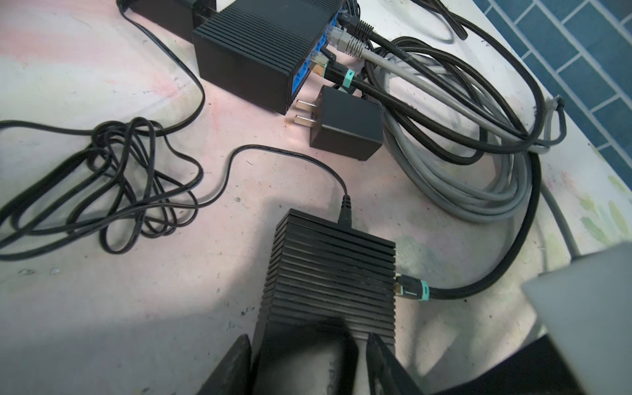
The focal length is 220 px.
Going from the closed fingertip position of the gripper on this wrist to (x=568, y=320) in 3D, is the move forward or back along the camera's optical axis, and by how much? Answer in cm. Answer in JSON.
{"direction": "back", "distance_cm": 4.9}

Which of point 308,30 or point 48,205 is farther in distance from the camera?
point 308,30

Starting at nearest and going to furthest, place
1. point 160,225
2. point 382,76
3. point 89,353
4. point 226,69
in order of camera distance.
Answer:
point 89,353
point 160,225
point 226,69
point 382,76

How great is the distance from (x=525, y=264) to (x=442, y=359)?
0.452ft

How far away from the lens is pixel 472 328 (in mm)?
160

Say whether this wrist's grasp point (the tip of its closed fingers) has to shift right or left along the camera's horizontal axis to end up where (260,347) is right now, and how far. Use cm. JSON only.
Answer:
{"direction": "left", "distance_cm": 1.8}

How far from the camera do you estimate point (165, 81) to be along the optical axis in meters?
0.150

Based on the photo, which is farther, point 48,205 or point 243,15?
point 243,15

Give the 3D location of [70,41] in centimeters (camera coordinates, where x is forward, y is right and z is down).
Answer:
(13.8, -14.7, -10.2)

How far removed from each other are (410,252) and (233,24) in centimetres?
19.3

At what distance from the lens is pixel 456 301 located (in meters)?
0.164

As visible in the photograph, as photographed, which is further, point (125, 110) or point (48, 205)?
point (125, 110)

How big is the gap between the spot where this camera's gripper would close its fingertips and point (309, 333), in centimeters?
0.4

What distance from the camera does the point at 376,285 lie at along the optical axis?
11.3 centimetres

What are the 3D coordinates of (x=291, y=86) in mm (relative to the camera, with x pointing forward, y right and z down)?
(151, -11, -82)

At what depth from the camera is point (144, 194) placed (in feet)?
0.369

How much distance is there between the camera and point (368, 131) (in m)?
0.160

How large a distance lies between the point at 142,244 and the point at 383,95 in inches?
7.48

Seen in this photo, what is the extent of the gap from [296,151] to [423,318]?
0.141 m

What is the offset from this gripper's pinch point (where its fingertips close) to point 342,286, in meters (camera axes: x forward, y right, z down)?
(0.012, 0.018, -0.019)

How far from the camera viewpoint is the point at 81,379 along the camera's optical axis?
89mm

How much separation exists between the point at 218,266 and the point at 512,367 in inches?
5.71

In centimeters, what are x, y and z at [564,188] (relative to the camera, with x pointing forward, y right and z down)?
(28.5, 33.0, -3.4)

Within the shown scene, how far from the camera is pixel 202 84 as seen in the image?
159mm

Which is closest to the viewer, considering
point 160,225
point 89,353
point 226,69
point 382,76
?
point 89,353

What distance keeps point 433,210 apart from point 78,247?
0.234 m

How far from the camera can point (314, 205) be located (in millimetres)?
153
